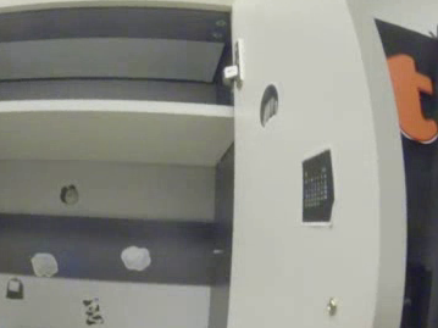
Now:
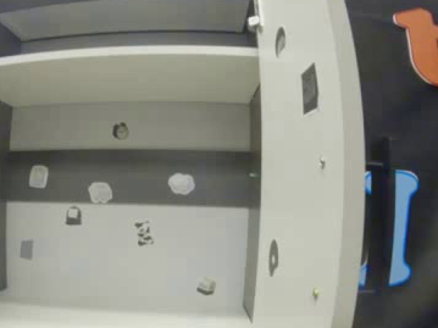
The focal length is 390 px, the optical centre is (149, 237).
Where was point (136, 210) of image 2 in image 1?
[84, 285]
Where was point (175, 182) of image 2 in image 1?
[128, 256]
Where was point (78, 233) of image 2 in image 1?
[19, 308]
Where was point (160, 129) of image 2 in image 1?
[114, 195]
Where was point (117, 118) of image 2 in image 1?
[66, 180]
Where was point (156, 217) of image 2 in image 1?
[107, 294]
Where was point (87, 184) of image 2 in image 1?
[30, 254]
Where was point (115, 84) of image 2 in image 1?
[63, 141]
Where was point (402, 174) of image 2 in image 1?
hidden
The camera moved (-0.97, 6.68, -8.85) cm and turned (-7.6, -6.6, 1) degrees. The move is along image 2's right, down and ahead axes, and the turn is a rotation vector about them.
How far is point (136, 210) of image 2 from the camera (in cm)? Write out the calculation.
Match in image 1: (84, 285)
Lens distortion: too large to triangulate
Depth by eye: about 77.7 cm
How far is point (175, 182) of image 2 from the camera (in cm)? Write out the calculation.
Match in image 1: (128, 256)
Lens distortion: too large to triangulate
Depth by eye: about 76.3 cm
